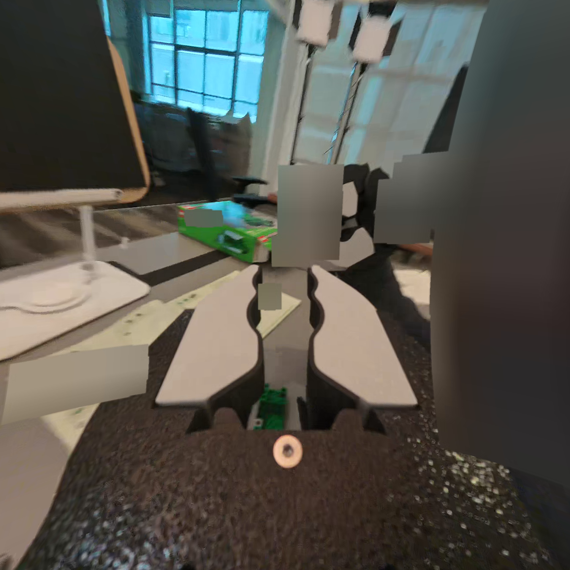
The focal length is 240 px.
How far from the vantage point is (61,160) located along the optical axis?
310 mm

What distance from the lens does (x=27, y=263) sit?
1476 millimetres

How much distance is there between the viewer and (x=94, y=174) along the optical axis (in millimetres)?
345

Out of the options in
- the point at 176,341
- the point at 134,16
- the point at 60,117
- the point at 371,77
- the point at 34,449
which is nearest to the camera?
the point at 176,341

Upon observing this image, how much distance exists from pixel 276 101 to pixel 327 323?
4.692m

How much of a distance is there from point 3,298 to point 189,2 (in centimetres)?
624.7

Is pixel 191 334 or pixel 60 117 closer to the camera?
pixel 191 334

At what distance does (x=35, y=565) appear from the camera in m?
0.039

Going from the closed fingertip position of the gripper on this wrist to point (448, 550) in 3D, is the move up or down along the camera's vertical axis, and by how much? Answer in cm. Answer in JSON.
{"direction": "down", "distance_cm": 5.1}

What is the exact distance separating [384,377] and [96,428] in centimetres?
7.5

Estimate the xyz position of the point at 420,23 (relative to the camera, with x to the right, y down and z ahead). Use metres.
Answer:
(1.740, -3.360, 3.078)

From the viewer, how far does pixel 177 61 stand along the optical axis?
460.3cm

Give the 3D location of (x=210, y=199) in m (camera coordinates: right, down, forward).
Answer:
(-0.380, -0.434, 1.221)

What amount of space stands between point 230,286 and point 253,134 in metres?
4.826

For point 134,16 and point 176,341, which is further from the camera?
point 134,16

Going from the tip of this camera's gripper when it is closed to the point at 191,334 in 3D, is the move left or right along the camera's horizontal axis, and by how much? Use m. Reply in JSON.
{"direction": "left", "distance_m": 0.032}

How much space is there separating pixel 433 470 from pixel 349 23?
506.2 centimetres

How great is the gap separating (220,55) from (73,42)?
548.7 cm

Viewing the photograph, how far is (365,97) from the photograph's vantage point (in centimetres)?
361.1

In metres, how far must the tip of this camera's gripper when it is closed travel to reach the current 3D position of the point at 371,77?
4.691

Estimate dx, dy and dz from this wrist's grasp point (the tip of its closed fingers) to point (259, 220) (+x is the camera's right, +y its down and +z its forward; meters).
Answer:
(-0.076, -0.182, 0.567)

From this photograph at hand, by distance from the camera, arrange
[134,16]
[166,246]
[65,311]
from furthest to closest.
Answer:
[134,16]
[166,246]
[65,311]

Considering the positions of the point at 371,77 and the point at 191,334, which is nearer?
the point at 191,334

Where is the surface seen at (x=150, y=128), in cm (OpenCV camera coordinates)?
(-176.5, -205.0, 313.6)

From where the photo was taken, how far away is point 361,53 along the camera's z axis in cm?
166.7

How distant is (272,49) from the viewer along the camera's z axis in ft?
11.762

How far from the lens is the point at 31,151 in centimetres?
28.5
